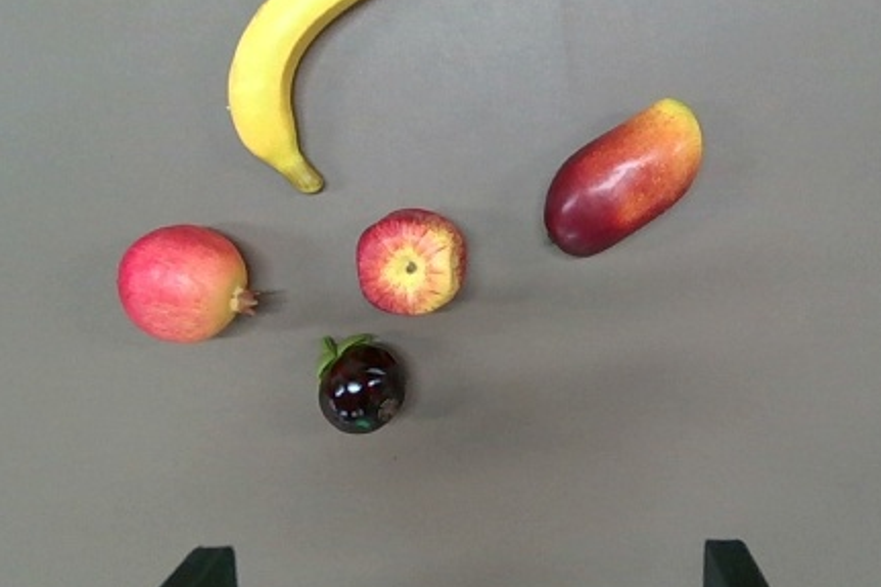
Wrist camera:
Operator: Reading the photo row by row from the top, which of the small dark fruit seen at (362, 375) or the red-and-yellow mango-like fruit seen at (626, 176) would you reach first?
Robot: The red-and-yellow mango-like fruit.
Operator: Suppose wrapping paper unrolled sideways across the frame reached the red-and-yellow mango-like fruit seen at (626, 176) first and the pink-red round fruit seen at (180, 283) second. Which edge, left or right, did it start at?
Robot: Right.
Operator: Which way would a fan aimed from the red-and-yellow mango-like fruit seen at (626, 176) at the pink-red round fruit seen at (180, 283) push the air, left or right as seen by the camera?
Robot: Left.
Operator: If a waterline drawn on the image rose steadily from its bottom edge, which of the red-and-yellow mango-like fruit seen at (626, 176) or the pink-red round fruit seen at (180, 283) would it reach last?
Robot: The red-and-yellow mango-like fruit.
